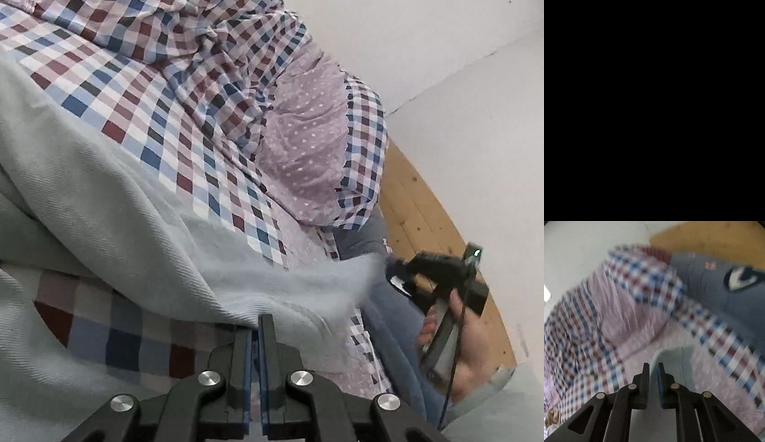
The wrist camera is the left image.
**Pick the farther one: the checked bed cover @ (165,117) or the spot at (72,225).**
The checked bed cover @ (165,117) is the farther one.

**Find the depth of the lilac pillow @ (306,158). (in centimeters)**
That's 65.7 cm.

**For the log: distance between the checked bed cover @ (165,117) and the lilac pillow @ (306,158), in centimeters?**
My estimate is 38.0 cm.

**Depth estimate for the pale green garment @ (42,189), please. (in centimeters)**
I'd estimate 9.9 cm.

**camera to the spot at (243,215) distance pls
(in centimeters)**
39.8 cm.

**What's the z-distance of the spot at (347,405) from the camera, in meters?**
0.068 m, roughly.

